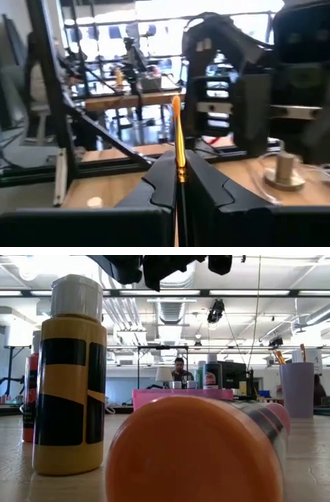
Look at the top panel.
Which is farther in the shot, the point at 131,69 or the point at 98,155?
the point at 131,69

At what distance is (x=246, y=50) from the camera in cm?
34.6

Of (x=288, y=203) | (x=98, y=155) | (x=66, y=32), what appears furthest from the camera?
(x=66, y=32)

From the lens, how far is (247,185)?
608 millimetres

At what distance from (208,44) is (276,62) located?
11.02 inches

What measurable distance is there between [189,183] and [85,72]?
185.3 cm

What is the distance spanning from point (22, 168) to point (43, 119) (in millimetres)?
1417

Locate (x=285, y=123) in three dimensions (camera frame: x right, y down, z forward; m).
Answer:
(0.096, 0.000, 0.184)

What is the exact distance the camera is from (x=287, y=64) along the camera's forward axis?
0.183 meters

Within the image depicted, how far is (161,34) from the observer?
454.9 cm

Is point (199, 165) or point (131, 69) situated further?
point (131, 69)

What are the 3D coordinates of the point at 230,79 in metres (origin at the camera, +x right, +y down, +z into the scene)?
(0.057, -0.039, 0.201)

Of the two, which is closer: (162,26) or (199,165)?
(199,165)

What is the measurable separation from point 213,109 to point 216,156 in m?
0.542

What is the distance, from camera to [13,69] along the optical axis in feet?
5.928

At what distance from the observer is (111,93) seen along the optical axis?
6.019ft

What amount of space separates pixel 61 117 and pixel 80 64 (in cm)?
128.4

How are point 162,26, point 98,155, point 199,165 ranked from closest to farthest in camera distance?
point 199,165
point 98,155
point 162,26

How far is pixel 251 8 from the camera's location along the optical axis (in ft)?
15.050

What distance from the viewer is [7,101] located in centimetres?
332.0

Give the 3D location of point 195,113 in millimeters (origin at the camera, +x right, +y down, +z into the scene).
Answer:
(29, -10, 220)

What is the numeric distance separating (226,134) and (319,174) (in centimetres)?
56.5

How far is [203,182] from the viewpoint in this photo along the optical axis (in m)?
0.075
